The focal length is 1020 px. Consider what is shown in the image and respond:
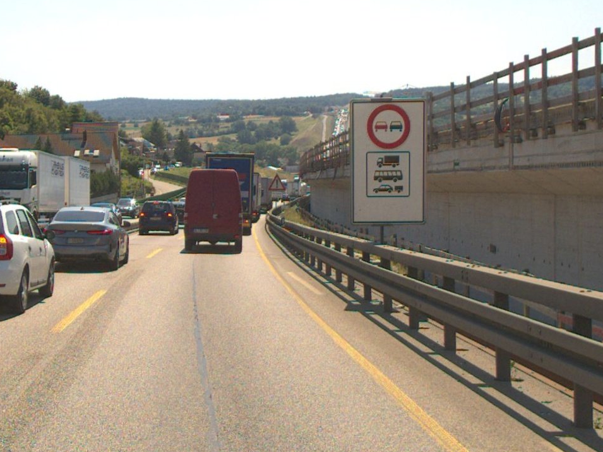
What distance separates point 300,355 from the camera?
35.5 ft

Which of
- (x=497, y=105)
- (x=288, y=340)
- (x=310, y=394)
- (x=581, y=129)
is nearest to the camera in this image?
(x=310, y=394)

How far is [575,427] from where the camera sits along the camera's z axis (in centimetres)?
756

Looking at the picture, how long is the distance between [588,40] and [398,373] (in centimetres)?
1095

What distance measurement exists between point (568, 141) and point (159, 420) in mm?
14585

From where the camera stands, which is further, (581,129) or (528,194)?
(528,194)

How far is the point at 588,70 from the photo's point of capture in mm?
18996

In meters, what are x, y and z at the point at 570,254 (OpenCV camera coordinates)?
(5.92, 0.60, 23.25)

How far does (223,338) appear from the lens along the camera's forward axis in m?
12.2

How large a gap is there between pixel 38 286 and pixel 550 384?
27.0ft

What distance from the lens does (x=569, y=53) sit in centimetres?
1999

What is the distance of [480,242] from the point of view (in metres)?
30.6

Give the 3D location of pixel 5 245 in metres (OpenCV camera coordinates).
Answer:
(-3.89, 0.24, 13.16)

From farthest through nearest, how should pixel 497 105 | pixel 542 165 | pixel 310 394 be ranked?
pixel 497 105 > pixel 542 165 > pixel 310 394

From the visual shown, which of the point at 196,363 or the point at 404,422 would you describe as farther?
the point at 196,363

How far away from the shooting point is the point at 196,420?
7.38 metres

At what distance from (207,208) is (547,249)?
39.9ft

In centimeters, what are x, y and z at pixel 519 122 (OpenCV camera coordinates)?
(485, -221, 2335)

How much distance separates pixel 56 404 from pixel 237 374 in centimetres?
205

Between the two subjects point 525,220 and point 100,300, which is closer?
point 100,300

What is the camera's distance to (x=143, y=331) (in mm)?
12635

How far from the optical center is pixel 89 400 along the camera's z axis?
8.12 metres

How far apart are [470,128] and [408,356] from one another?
16.7 m
